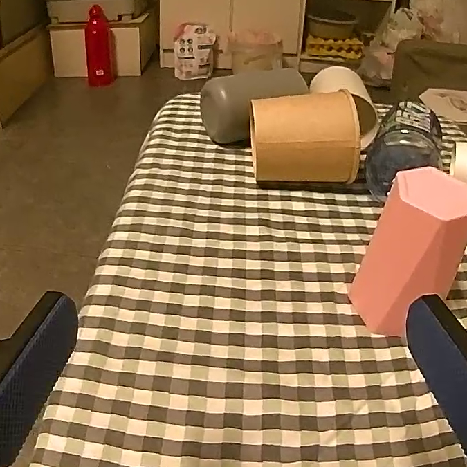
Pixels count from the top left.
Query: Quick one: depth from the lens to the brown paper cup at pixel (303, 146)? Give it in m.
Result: 0.349 metres.
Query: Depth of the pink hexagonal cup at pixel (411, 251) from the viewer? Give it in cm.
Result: 21.8 centimetres.
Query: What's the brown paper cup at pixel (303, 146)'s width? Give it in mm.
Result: 91 millimetres
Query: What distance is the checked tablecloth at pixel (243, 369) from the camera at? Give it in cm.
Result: Depth: 22.5 centimetres.
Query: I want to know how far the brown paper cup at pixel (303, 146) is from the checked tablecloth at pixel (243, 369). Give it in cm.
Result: It comes to 19.0 centimetres.
